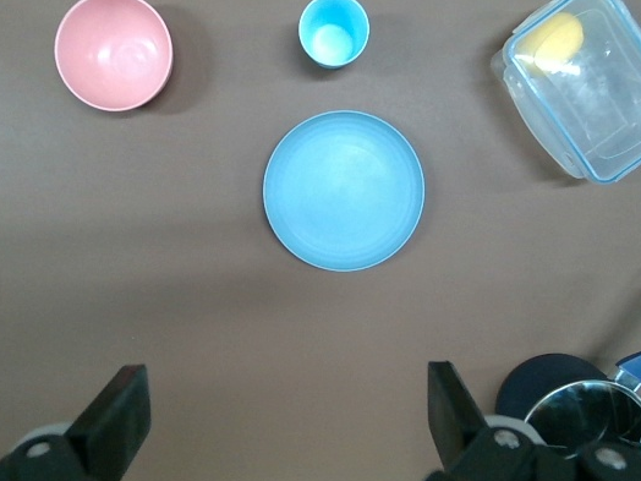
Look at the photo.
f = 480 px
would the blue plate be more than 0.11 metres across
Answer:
yes
